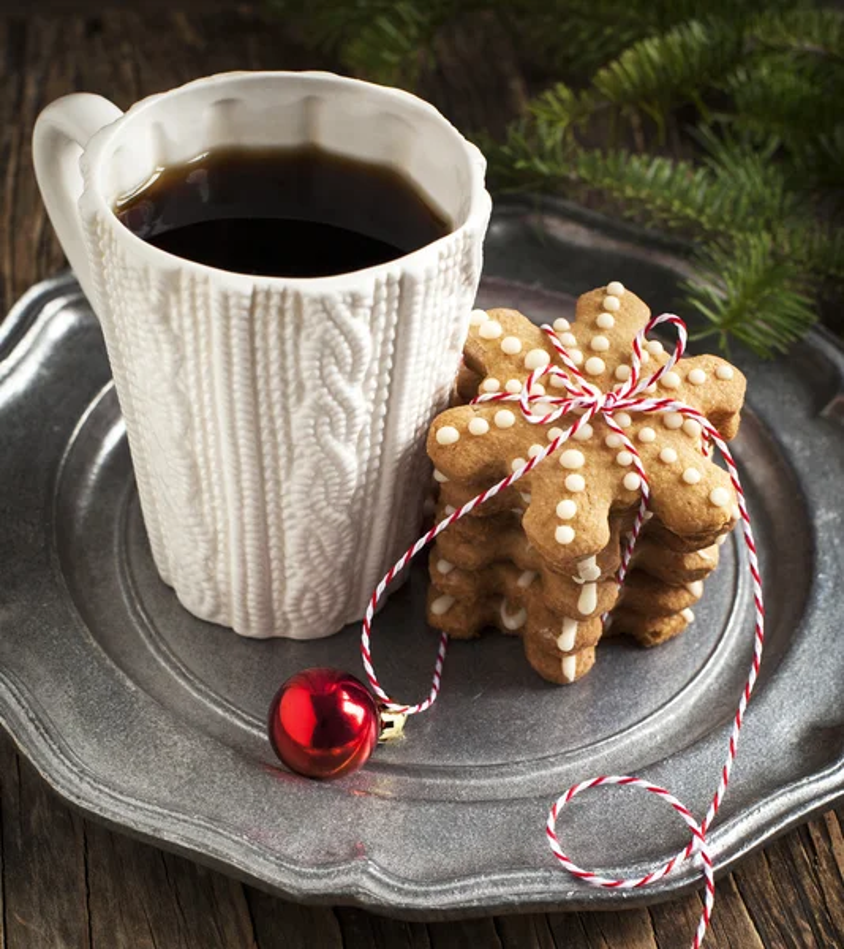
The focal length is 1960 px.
Q: The black coffee in mug @ (282,212) is how far from the camera? In cm, please. Number only.
A: 45.6
Q: is the white ceramic mug @ (271,353) more distant from the lens than the point at (476,652)
Return a boolean.
A: false
Q: Where along the depth axis is the red christmas ball ornament, counting from the camera? In cm, please. Number only.
A: 43.7
Q: What is the distance between the red christmas ball ornament @ (324,723) and the white ceramic mug @ (271,353), measured point to point? In cm, please. Number only.
A: 8.5
Q: Checking: how far is the black coffee in mug @ (282,212) from the point at (487,616)? In cm, please. Number only.
A: 11.2
Q: Of the stack of gingerbread cookies and the point at (78,375), which has the smaller depth?
A: stack of gingerbread cookies
Q: What's the camera depth reading for the point at (487,616)? In cm, please. Number only.
A: 48.7
